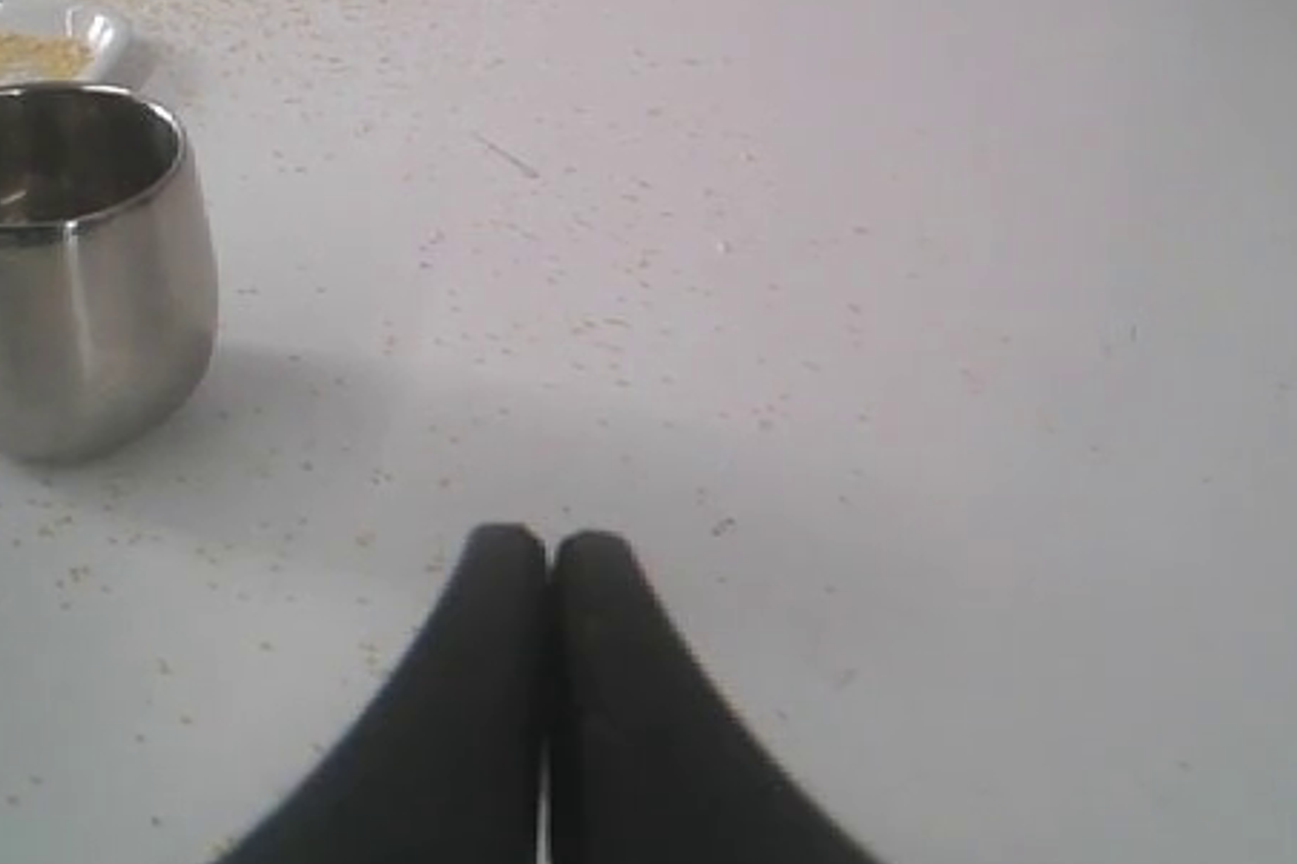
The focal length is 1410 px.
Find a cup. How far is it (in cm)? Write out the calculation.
Position in the image: (53, 259)
Endpoints: (16, 84), (91, 458)
Size in pixels = √((91 − 16)² + (458 − 84)²) = 381 px
Physical size ≈ 9.7 cm
Depth = focal length × physical size / size in pixels = 1410 × 9.7 / 381 = 35.9 cm
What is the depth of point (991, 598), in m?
0.350
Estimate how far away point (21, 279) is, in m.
0.327
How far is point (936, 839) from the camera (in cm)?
29.6
